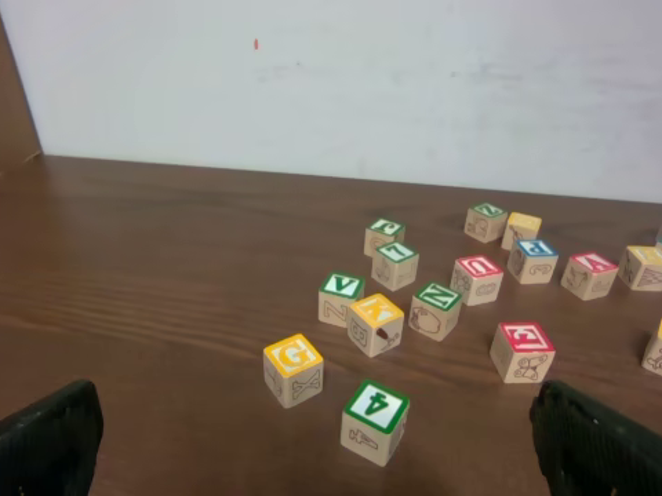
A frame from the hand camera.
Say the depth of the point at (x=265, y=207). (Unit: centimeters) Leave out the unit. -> 53.6
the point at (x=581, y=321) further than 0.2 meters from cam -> Yes
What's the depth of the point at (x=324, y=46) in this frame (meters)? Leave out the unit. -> 0.542
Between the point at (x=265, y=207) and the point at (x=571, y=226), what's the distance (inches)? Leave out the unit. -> 13.9
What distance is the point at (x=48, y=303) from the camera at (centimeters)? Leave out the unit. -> 37.1
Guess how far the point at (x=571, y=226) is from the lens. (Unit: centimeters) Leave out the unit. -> 51.9
